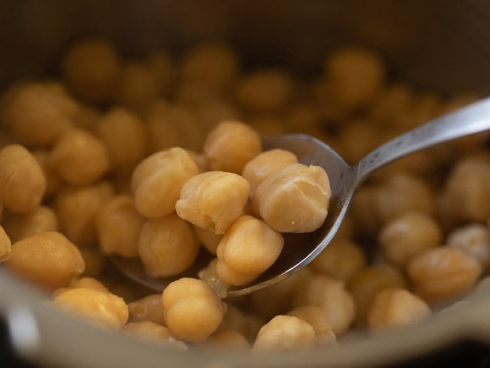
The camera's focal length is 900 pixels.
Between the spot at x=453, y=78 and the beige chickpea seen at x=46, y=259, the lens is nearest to the beige chickpea seen at x=46, y=259.
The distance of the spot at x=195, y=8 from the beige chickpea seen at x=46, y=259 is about 75 millimetres.
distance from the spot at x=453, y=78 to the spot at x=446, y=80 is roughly 2 millimetres
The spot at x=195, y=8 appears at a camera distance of 207 millimetres.
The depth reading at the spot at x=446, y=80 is 205 millimetres.
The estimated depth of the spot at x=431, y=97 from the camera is 209 millimetres.
